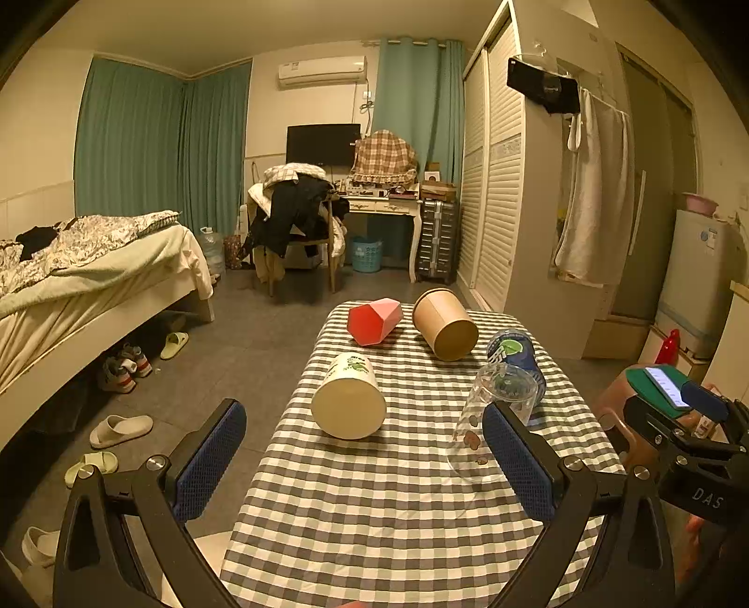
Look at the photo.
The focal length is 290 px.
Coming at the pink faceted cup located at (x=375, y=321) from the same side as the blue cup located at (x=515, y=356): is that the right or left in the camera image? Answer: right
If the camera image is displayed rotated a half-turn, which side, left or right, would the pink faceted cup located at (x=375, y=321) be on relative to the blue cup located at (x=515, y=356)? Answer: right
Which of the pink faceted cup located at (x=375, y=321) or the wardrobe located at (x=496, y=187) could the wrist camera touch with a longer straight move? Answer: the wardrobe
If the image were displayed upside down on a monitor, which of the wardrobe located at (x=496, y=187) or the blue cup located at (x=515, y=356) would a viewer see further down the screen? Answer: the wardrobe
